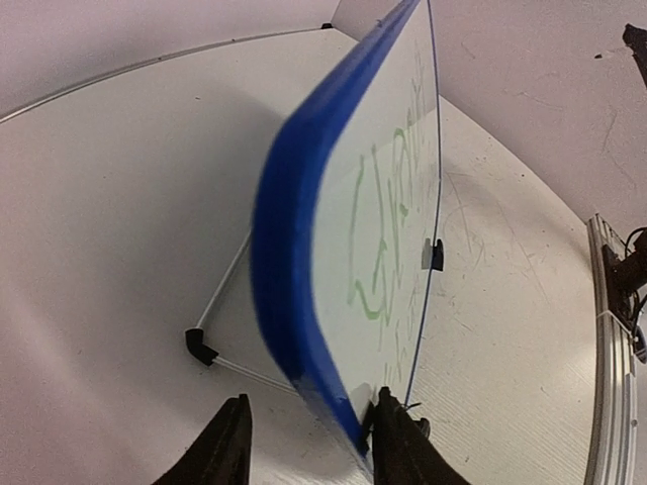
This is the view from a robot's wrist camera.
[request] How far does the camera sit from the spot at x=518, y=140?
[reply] The spot at x=518, y=140 appears at a camera distance of 0.619 m.
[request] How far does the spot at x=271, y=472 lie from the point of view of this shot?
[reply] From where the picture was taken, the spot at x=271, y=472 is about 0.170 m away.
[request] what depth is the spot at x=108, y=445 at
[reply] Seen from the camera, the spot at x=108, y=445 lies at a depth of 0.145 m.
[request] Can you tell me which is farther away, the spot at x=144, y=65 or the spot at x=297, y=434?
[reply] Out of the spot at x=144, y=65 and the spot at x=297, y=434, the one further from the camera is the spot at x=144, y=65.
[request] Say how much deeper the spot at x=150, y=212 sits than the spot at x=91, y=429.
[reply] The range offset of the spot at x=150, y=212 beyond the spot at x=91, y=429 is 0.101 m.
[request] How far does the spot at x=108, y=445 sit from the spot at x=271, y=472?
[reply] The spot at x=271, y=472 and the spot at x=108, y=445 are 0.097 m apart.
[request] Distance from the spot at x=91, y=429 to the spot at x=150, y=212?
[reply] The spot at x=91, y=429 lies at a distance from the spot at x=150, y=212 of about 0.164 m.
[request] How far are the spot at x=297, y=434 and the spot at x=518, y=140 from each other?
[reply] Going straight from the spot at x=297, y=434 to the spot at x=518, y=140 covers 0.694 m.
